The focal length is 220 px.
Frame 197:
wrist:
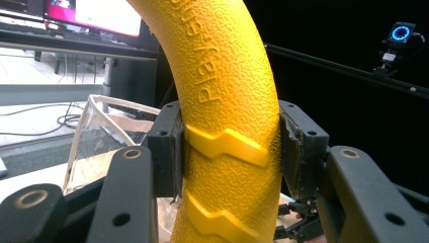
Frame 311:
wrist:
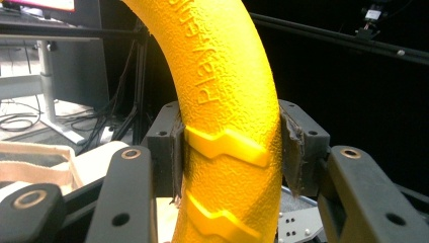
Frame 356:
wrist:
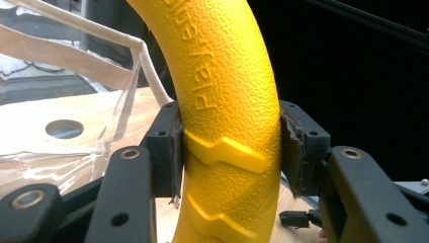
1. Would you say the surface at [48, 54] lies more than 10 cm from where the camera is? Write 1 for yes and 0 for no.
1
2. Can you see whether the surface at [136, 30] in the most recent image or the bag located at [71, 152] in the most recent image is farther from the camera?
I think the surface at [136, 30] in the most recent image.
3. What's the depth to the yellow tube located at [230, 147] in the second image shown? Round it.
Somewhere near 8 cm.
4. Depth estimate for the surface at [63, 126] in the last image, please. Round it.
Close to 34 cm.
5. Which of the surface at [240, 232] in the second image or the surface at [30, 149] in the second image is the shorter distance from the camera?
The surface at [240, 232] in the second image is closer to the camera.
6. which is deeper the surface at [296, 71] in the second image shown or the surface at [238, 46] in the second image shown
The surface at [296, 71] in the second image shown, by depth.
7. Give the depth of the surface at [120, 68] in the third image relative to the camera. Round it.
About 22 cm from the camera.
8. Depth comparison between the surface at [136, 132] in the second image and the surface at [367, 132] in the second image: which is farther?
That's the surface at [136, 132] in the second image.
